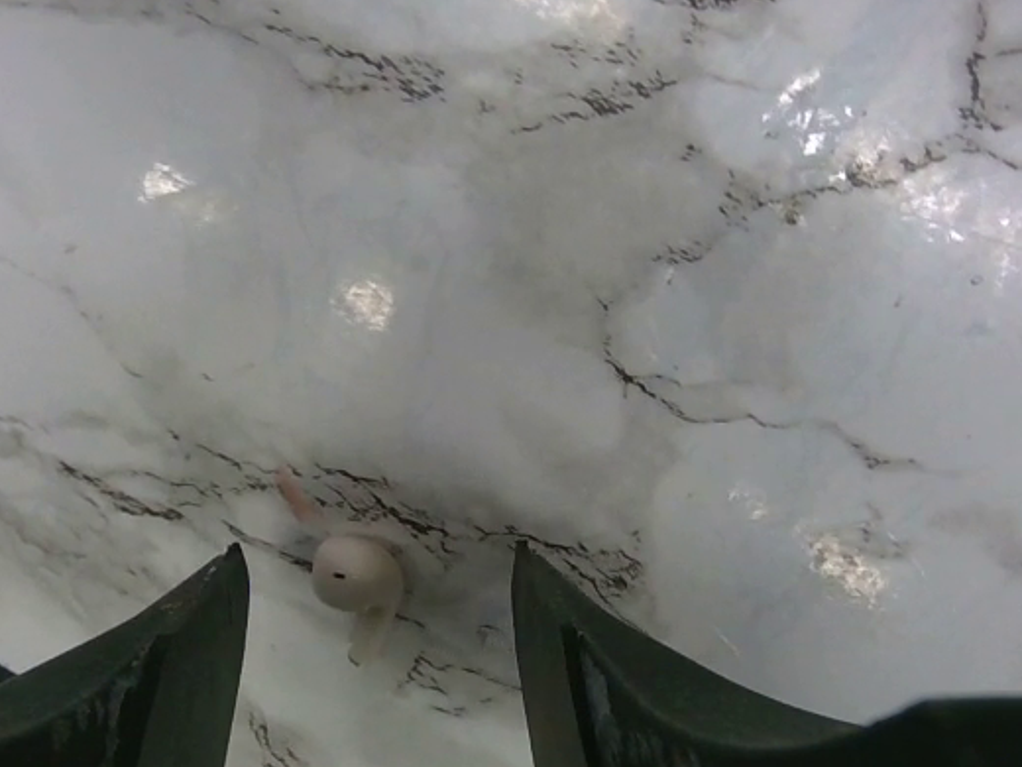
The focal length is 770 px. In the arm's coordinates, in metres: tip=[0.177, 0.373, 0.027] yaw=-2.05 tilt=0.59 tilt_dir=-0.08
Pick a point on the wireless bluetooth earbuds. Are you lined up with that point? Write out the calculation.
Wireless bluetooth earbuds: at (360, 573)
Going straight down, the gripper lands at: (382, 570)
Offset right in the picture: about -0.004 m
Offset up in the picture: about 0.000 m
Picture right, in the arm's axes = (cos(yaw), sin(yaw)) = (cos(-2.05), sin(-2.05)) = (-0.461, -0.887)
Picture up, in the arm's axes = (-sin(yaw), cos(yaw)) = (0.887, -0.461)
Move = offset right * picture right + offset up * picture up = -0.004 * (-0.461, -0.887) + 0.000 * (0.887, -0.461) = (0.002, 0.004) m
Target = tip + move = (0.177, 0.373) + (0.002, 0.004) = (0.179, 0.377) m
Distance to move = sqrt(0.002^2 + 0.004^2) = 0.004 m
Lined up (within 0.02 m)? 0.004 < 0.02, so yes
